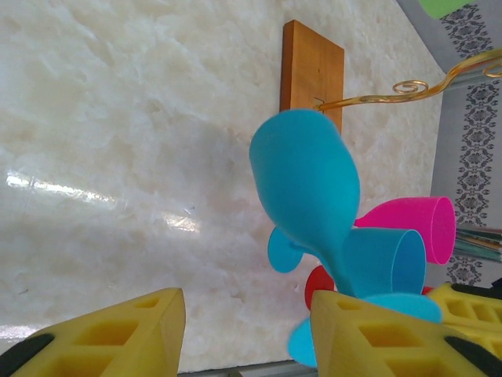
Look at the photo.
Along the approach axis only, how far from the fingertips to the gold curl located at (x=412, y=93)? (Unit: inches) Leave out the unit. 11.8
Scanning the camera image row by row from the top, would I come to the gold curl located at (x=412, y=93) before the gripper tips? yes
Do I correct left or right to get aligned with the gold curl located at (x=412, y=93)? right
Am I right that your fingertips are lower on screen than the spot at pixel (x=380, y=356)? no
